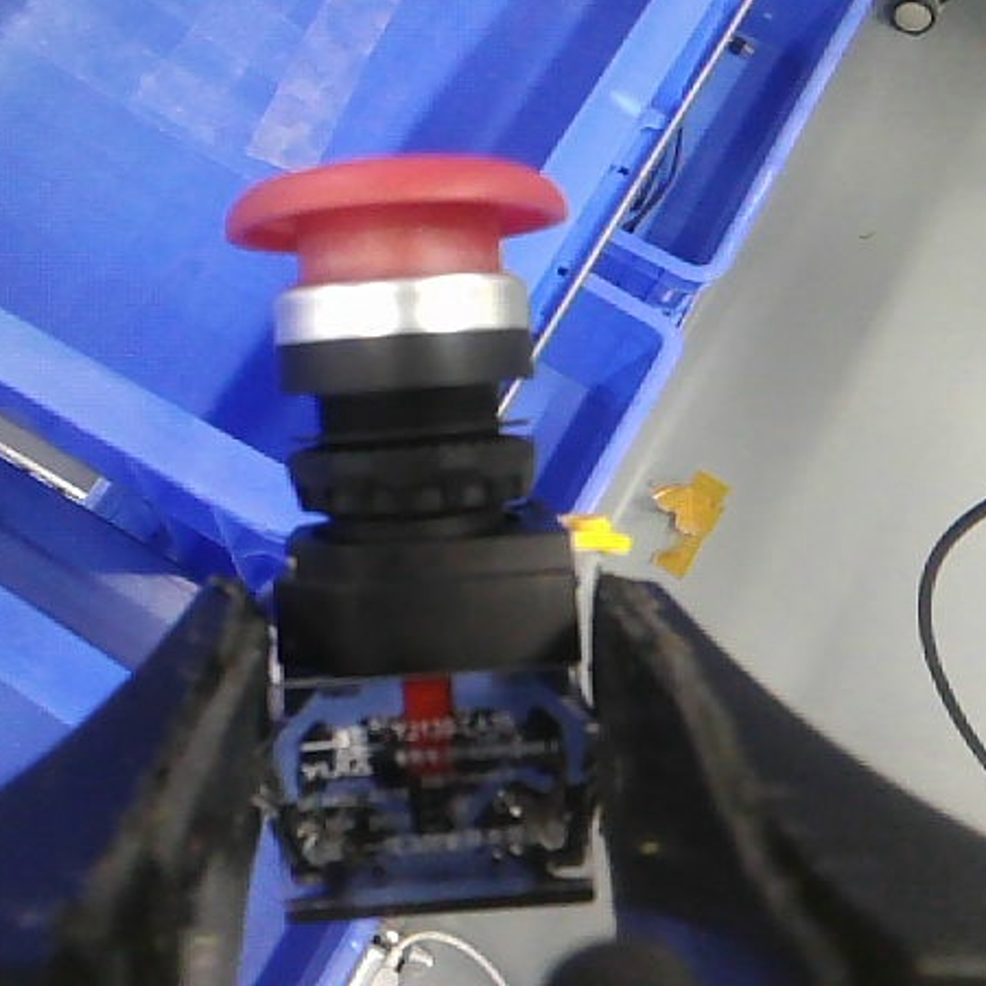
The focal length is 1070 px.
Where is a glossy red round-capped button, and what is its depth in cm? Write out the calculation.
Location: (401, 215)
Endpoints: (227, 230), (565, 204)
Size in pixels = √((565 − 227)² + (230 − 204)²) = 339 px
Physical size ≈ 3.8 cm
Depth = focal length × physical size ÷ size in pixels = 1070 × 3.8 ÷ 339 = 12.0 cm
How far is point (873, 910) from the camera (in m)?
0.063
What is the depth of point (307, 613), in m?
0.116
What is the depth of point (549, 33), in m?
0.503
